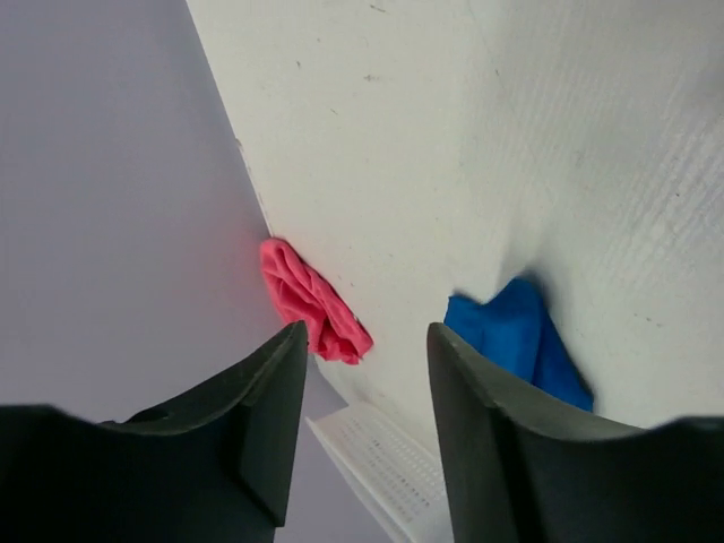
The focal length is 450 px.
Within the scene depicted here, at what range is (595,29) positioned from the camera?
0.480ft

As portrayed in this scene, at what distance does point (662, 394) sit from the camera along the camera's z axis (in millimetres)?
218

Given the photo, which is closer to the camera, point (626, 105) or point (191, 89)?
point (626, 105)

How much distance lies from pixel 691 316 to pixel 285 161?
364mm

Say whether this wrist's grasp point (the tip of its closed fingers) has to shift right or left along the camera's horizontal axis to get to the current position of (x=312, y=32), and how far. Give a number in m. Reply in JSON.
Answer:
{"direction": "left", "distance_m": 0.035}

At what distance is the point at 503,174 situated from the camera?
218 millimetres

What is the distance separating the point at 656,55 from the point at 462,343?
0.357ft

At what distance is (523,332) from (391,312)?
20.7cm

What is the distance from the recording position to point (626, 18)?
0.451 ft

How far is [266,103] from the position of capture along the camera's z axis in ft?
1.302

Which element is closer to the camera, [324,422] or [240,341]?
[324,422]

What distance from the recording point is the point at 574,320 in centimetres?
23.8

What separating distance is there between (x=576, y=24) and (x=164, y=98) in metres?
0.454

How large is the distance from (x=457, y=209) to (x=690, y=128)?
13.4cm

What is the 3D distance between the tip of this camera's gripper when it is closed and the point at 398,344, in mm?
346

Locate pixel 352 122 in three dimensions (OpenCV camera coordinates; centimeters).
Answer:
(-1.3, -10.6, 30.2)

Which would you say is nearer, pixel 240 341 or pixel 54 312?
pixel 54 312

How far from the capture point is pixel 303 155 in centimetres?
39.9

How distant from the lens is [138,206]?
0.535 meters

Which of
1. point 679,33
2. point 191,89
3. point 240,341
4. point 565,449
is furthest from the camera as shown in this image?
point 240,341

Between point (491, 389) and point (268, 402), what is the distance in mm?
47

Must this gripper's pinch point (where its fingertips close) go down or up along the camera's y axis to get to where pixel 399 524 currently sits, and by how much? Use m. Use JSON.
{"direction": "down", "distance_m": 0.286}

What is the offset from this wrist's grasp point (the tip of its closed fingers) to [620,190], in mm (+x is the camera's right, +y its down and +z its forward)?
(99, -52, 23)

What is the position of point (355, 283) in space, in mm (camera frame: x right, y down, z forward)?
(-17, 5, 487)

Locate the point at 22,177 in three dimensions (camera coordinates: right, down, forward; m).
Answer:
(-0.344, -0.100, 0.433)

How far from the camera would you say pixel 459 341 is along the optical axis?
0.127m

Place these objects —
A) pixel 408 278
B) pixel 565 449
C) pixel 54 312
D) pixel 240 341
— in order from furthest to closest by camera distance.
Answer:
pixel 240 341, pixel 54 312, pixel 408 278, pixel 565 449
